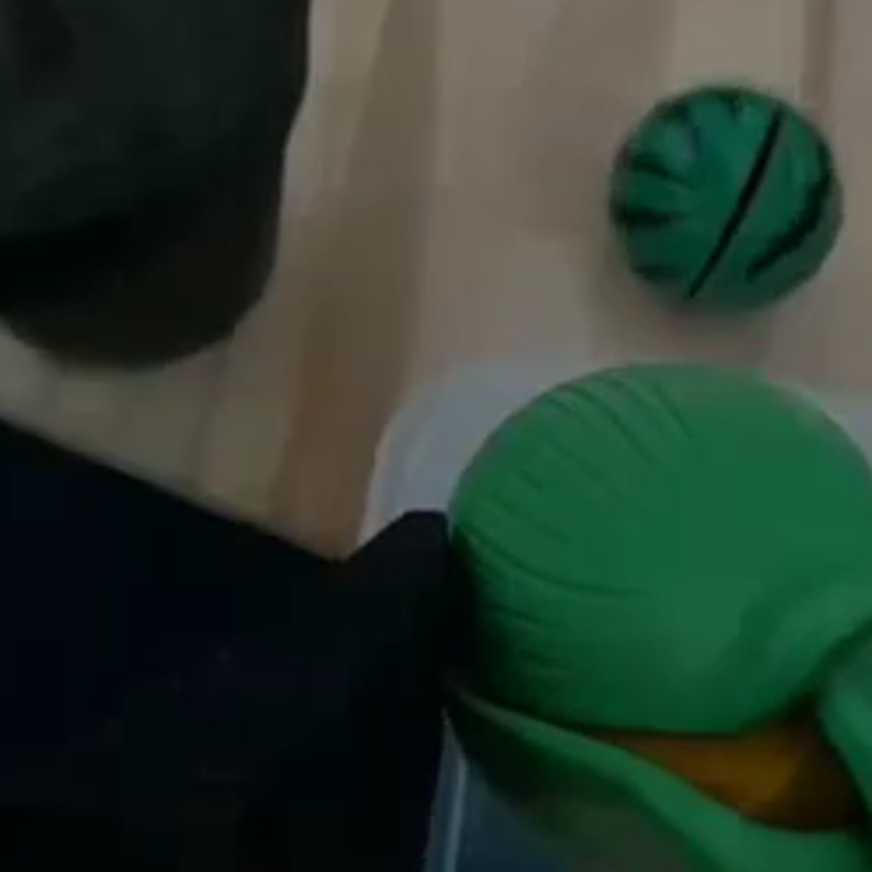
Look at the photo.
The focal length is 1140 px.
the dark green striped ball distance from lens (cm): 28.9
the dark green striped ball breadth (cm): 6.0
